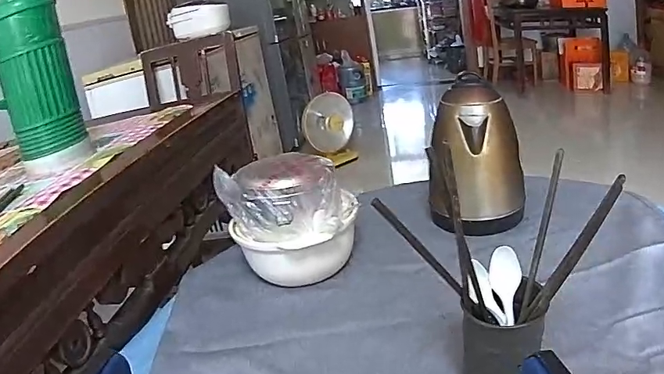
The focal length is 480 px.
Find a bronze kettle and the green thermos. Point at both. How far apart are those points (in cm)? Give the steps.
Bronze kettle: at (479, 160), depth ≈ 64.1 cm
Green thermos: at (34, 74), depth ≈ 61.0 cm
Gap across the image ≈ 67.0 cm
Depth gap = 64.1 - 61.0 = 3.1 cm
Total distance = sqrt(gap across the image^2 + depth gap^2) = sqrt(67.0^2 + 3.1^2) = 67.1 cm
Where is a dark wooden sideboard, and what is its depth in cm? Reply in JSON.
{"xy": [10, 309], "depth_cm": 39.7}
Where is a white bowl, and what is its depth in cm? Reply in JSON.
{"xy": [296, 250], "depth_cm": 60.0}
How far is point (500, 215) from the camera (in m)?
0.669
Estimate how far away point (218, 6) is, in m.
2.230
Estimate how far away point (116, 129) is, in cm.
89.2
